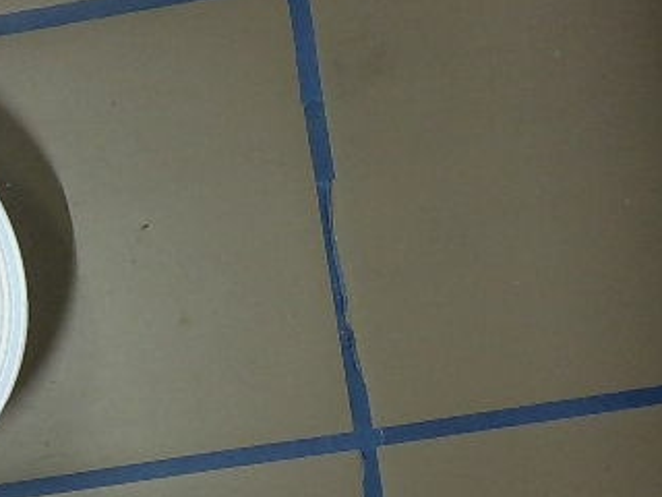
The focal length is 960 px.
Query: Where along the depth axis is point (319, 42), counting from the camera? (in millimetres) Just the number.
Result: 460
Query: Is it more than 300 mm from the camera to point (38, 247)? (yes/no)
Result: Yes
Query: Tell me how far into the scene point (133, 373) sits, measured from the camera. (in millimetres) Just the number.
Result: 496
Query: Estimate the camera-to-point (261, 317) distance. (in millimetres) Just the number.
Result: 491
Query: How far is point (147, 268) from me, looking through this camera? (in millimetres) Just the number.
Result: 483
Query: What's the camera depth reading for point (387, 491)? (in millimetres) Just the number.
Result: 514
